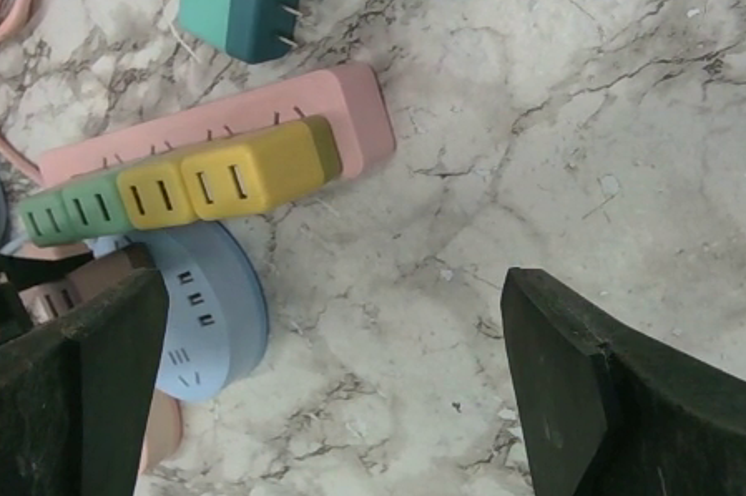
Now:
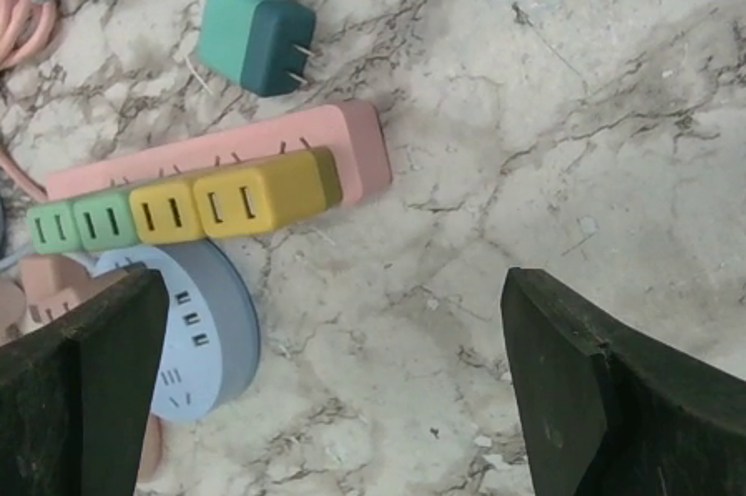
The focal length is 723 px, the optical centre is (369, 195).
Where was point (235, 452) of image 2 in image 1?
[255, 429]
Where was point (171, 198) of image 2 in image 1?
[160, 180]
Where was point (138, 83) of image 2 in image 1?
[125, 55]
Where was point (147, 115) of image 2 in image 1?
[136, 88]
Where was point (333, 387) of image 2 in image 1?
[348, 362]
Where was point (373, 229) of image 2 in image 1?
[378, 198]
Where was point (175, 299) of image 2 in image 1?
[177, 281]
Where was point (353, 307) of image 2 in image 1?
[363, 280]
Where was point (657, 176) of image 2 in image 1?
[685, 128]
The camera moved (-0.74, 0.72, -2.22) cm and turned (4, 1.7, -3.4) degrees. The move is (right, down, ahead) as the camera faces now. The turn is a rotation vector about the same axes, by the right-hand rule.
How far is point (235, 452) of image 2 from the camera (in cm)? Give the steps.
In image 1: (255, 429)
Lens distortion: small
With the camera's turn undone = (255, 429) rotated by (-4, -1.7, 3.4) degrees = (214, 479)
Parallax in y = 479 - 452 = 27 px
Pixels from centre = 479 - 195 = 284 px
Depth = (focal length * move down - pixels from centre * move ahead) / parallax = (723 * 0.72 - 284 * (-2.22)) / 27 = (520.56 - (-630.48)) / 27 = 1151.04 / 27 = 42.6 cm
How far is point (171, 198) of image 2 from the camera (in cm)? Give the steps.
In image 1: (160, 180)
Lens distortion: small
With the camera's turn undone = (160, 180) rotated by (-4, -1.7, 3.4) degrees = (136, 217)
Parallax in x = 136 - 171 = -35 px
Pixels from centre = 136 - 369 = -233 px
Depth = (focal length * move right - pixels from centre * move ahead) / parallax = (723 * (-0.74) - (-233) * (-2.22)) / (-35) = (-535.02 - 517.26) / (-35) = -1052.28 / (-35) = 30.1 cm
